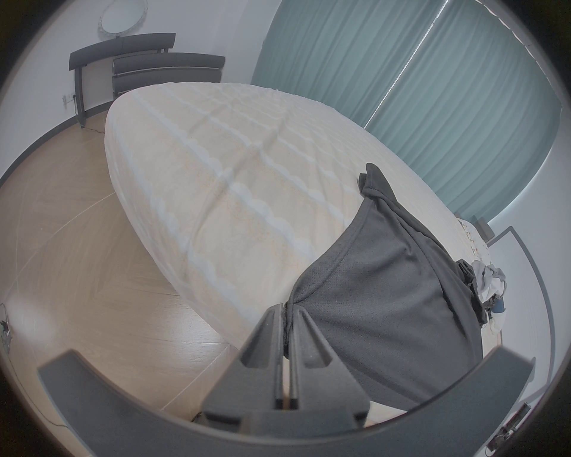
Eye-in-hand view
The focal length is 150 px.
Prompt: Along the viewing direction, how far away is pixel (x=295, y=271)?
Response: 12.5 centimetres

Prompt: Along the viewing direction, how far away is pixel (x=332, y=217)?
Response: 17.9 centimetres

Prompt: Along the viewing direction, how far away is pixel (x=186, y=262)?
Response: 12.1 centimetres

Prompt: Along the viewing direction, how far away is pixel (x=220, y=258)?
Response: 11.5 centimetres

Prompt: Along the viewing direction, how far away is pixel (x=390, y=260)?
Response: 16.4 centimetres

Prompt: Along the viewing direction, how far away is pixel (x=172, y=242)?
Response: 12.5 centimetres

